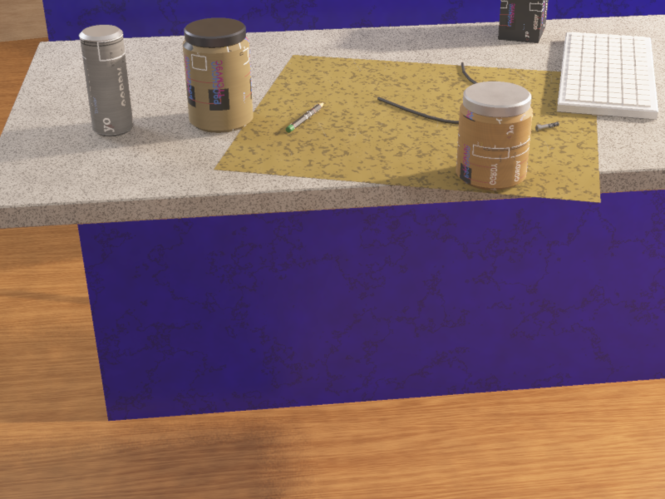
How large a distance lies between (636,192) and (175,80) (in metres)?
1.036

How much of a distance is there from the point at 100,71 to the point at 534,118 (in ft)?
1.858

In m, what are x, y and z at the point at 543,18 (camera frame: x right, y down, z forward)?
(0.336, -0.368, 1.621)

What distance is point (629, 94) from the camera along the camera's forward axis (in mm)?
1379

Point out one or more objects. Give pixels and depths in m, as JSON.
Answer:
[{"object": "jar", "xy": [218, 75], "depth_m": 1.276}, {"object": "pencil", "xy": [303, 117], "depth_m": 1.345}, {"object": "keyboard", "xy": [608, 76], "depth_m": 1.443}]

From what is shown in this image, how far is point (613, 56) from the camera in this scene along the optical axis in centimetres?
150.5

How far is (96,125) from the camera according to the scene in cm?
131.0

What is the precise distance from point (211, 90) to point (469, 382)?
1195 mm

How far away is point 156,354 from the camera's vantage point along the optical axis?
2.141 metres

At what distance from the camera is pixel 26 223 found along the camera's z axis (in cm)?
116.7

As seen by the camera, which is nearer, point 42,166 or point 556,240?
point 42,166

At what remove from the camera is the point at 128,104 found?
4.294 feet

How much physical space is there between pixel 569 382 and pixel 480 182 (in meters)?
1.251

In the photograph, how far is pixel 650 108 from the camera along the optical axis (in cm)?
134.4

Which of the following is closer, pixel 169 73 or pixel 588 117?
pixel 588 117

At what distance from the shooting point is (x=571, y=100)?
136.6cm

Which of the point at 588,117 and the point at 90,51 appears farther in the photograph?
the point at 588,117

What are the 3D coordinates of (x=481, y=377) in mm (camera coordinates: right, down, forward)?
(333, 287, 2269)
